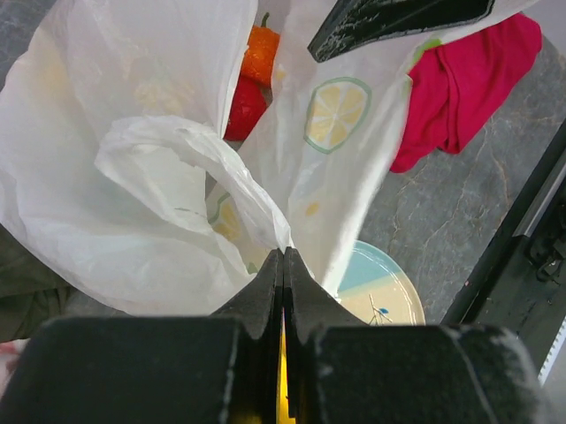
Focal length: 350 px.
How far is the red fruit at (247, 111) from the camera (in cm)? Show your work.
Real size: about 5.9 cm
Edge pixels: (240, 140), (254, 83)
Size in the image = sqrt((254 - 240)^2 + (140 - 83)^2) = 59 px
Distance from the camera = focal length * real size / size in the image = 350 * 5.9 / 59 = 35.0 cm
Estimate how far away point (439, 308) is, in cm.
42.7
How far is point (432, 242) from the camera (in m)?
0.44
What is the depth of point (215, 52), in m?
0.26
